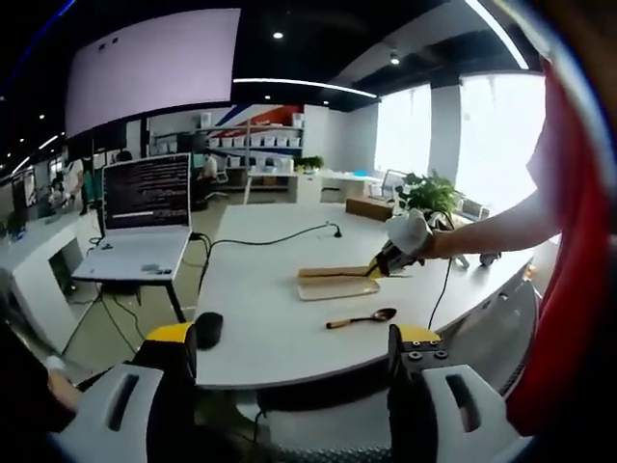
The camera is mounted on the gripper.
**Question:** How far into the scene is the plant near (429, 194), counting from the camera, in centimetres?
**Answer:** Approx. 102.1 centimetres

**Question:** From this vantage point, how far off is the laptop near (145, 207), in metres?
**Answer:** Approx. 0.507 metres

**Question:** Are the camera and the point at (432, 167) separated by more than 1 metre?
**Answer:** Yes

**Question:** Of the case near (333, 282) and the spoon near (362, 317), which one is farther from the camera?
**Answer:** The case

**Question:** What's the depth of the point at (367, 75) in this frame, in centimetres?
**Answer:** Approx. 316.4 centimetres

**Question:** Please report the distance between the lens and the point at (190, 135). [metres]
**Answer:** Approx. 3.655 metres

